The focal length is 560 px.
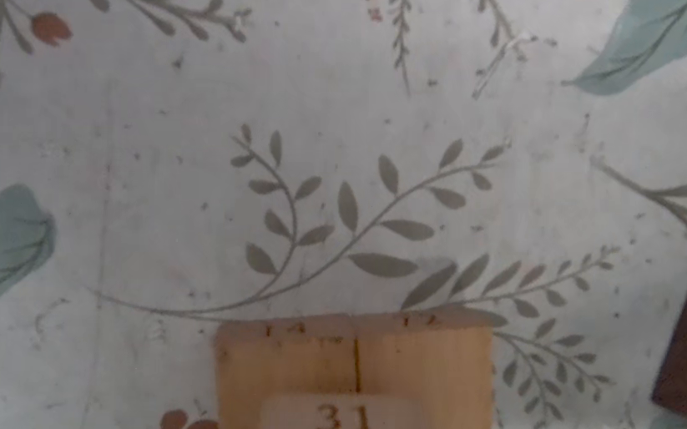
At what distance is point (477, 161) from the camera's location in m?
0.112

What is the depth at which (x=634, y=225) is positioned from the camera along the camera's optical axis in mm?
116

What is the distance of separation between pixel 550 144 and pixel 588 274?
0.086 feet

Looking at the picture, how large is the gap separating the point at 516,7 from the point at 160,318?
8.7 cm

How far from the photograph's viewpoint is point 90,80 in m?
0.103

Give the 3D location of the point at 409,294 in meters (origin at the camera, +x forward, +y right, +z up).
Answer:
(0.112, 0.013, -0.015)

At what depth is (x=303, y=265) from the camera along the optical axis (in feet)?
0.359

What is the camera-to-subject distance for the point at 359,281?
11.1 cm

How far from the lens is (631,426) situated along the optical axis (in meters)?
0.120

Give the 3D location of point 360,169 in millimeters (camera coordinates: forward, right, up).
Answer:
(109, 3, 7)

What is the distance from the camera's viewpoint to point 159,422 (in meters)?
0.108

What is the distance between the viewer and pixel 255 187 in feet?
0.351

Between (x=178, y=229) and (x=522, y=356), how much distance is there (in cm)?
7.4

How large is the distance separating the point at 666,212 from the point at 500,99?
4.2cm

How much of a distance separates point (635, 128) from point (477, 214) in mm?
35

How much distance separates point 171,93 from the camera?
10.4 centimetres

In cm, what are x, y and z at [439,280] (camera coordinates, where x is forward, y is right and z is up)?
(11.3, 1.9, -1.3)
